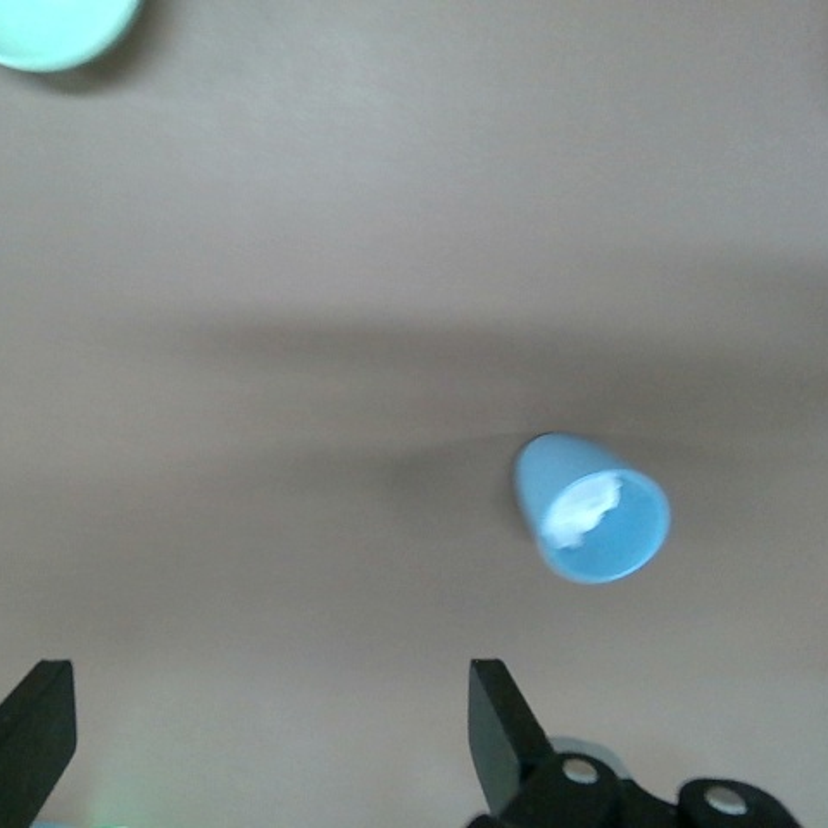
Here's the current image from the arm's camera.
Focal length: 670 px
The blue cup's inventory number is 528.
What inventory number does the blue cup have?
528
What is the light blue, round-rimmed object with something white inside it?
A cup
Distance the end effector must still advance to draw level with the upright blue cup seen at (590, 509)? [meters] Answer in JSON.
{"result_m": 0.331}
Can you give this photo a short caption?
Blue cup beyond a robot's black gripper
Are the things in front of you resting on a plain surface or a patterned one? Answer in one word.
Plain
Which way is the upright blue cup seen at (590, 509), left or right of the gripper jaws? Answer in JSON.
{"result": "right"}
